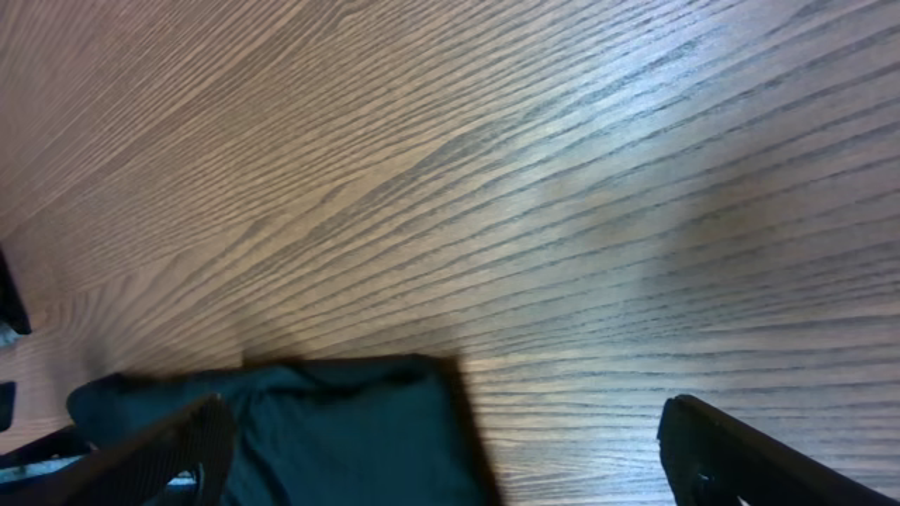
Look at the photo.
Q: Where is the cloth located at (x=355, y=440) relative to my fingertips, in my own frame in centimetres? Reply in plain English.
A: Should be 6.0 cm left, 16.2 cm down and 14.4 cm forward.
